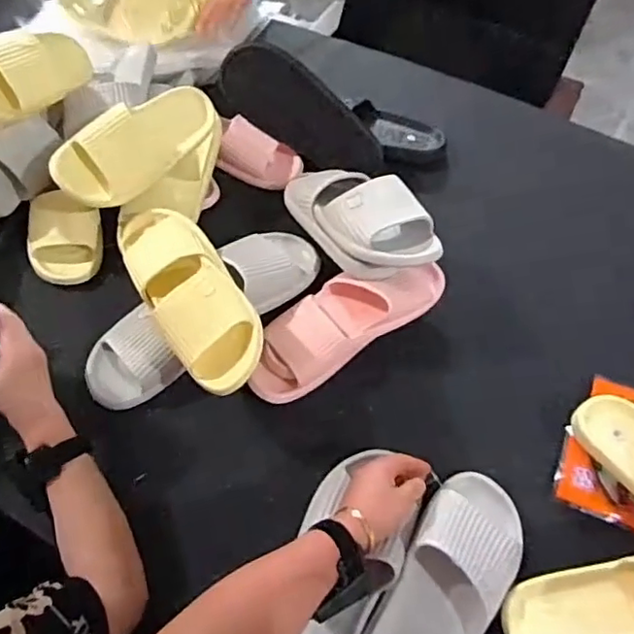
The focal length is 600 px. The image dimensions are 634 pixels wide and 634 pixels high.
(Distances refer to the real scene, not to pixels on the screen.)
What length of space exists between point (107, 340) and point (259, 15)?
30.34 inches

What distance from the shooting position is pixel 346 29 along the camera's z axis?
141.5 cm

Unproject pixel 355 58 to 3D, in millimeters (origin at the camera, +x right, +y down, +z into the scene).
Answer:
(63, -457, 1081)

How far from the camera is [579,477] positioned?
0.735 meters

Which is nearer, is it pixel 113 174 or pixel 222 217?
pixel 113 174

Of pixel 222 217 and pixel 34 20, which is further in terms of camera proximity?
pixel 34 20

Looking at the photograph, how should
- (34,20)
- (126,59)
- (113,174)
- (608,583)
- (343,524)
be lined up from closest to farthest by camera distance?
1. (343,524)
2. (608,583)
3. (113,174)
4. (126,59)
5. (34,20)

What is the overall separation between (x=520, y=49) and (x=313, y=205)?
0.760m

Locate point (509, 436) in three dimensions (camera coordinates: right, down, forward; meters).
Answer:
(0.233, 0.149, 0.765)

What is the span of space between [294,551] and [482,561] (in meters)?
0.223

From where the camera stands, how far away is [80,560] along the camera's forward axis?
569 millimetres

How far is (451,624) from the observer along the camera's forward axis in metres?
0.630

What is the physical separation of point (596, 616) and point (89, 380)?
61.6 centimetres

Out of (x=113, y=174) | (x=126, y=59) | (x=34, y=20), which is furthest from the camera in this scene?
(x=34, y=20)

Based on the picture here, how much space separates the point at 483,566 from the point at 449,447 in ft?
0.501

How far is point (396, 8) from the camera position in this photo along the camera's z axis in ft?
4.495

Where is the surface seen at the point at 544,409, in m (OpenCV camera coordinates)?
(0.284, 0.119, 0.793)

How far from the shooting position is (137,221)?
0.770 m

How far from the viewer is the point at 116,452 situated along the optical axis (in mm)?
717

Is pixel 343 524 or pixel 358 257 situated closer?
pixel 343 524

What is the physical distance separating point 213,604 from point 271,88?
74.5cm

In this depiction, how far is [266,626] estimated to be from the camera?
476mm

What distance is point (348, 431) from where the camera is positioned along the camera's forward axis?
75.6 cm
